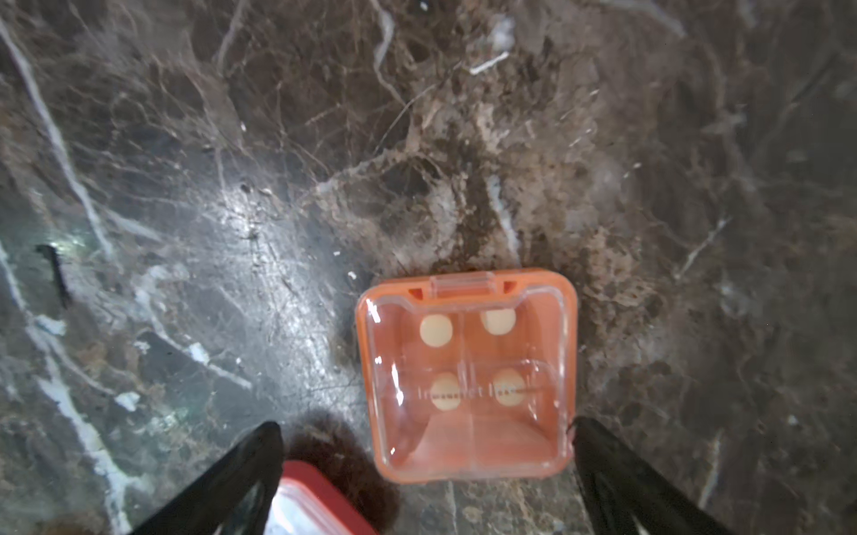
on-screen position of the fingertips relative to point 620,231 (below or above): below
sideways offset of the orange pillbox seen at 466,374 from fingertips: right 0.014 meters
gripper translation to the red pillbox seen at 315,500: left 0.042 meters, down 0.034 meters, back 0.001 meters
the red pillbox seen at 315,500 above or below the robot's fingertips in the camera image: below
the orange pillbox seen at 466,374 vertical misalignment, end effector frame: up 0.006 meters
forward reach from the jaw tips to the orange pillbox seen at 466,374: 0.018 meters
